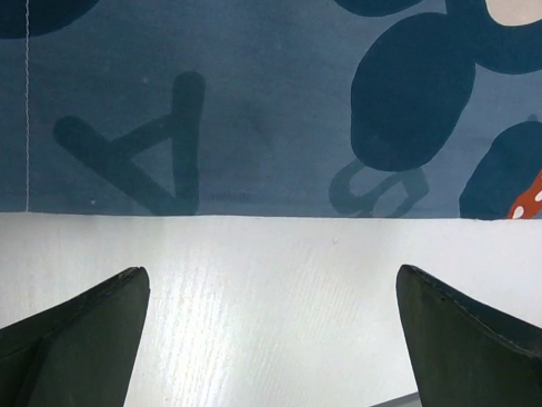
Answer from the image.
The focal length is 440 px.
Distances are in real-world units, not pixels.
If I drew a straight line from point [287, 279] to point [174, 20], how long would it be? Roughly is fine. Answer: 13 cm
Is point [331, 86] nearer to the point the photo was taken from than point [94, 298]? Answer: No
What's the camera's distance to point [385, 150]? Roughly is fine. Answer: 20 cm
